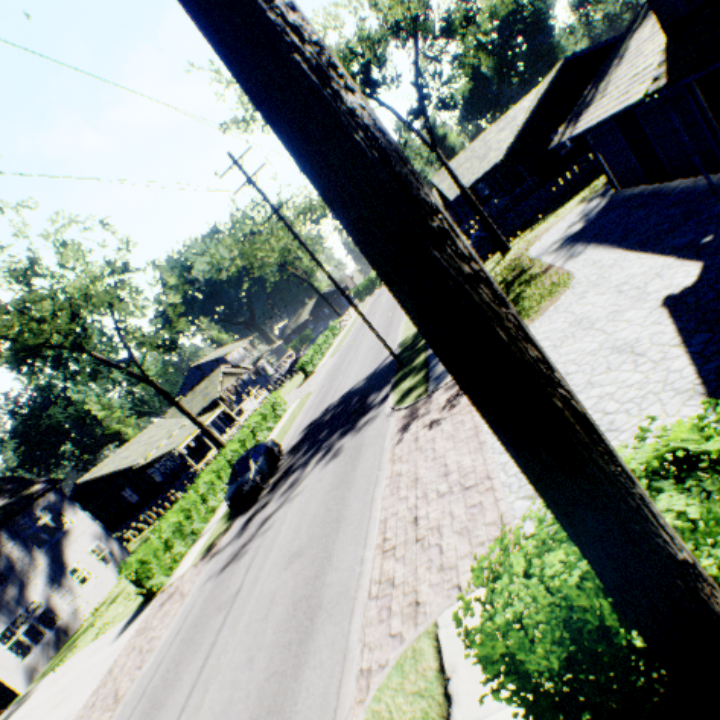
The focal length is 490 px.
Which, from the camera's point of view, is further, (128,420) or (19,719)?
(128,420)

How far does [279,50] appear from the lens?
7.82 feet

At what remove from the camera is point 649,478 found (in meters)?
3.76

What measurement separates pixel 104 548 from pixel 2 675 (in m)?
8.95

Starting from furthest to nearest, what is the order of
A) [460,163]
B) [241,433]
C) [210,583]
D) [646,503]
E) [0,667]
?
[460,163], [241,433], [0,667], [210,583], [646,503]

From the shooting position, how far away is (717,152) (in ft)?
47.8

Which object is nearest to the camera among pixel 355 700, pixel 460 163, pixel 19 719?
pixel 355 700

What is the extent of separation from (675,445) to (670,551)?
131cm

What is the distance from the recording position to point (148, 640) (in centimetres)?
1635

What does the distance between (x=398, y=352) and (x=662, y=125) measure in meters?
15.7

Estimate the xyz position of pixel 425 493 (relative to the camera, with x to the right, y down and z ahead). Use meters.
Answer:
(1.53, 3.14, 10.95)

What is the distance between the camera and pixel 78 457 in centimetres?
8145

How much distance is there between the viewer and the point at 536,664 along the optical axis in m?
3.12

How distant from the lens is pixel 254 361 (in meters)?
75.2

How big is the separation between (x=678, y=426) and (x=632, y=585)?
180cm

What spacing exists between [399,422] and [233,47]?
15.1 metres

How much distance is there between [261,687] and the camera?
9.16 m

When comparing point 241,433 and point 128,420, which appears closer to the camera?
point 241,433

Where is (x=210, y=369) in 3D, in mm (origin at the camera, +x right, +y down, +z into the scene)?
(-22880, 1868, 77959)

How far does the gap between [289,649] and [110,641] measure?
14677mm

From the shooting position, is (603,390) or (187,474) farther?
(187,474)

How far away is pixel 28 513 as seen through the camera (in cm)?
2940

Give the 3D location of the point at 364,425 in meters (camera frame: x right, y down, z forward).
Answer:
(0.23, 2.80, 20.09)
